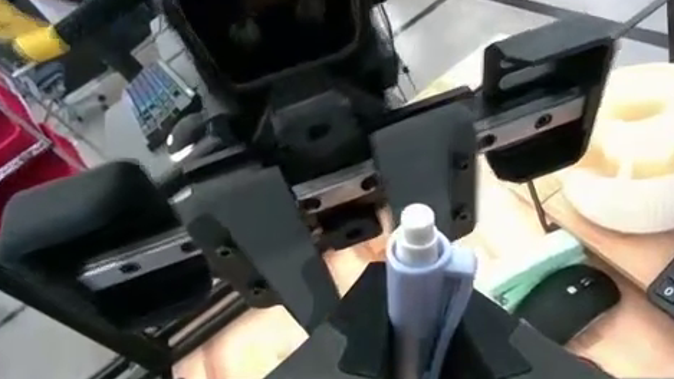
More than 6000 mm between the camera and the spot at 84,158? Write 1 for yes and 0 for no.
0
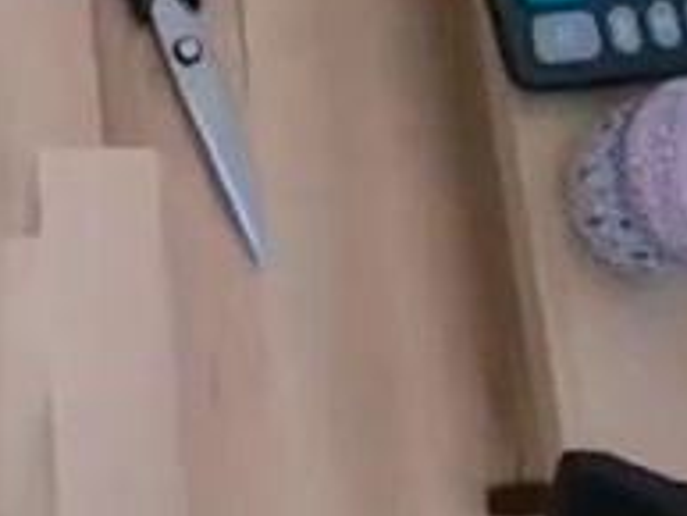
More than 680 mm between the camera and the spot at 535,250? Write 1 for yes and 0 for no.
0
